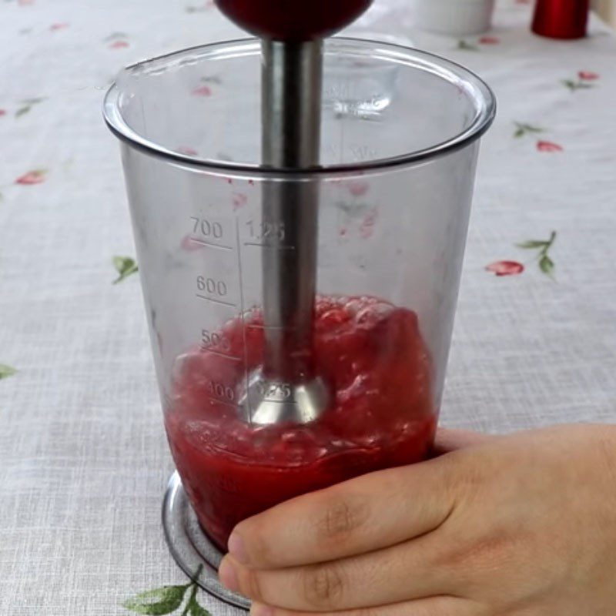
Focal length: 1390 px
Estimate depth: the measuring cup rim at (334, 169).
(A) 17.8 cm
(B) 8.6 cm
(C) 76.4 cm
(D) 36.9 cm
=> D
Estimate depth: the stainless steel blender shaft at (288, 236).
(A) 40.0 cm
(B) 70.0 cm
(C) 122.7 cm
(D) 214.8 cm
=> A
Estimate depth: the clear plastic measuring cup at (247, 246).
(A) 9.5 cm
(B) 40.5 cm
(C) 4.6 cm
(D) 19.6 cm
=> B
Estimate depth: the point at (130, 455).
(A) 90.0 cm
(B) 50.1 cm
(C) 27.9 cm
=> B
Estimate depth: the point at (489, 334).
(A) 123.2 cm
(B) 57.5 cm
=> B
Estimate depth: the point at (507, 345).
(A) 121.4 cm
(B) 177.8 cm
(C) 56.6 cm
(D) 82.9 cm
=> C
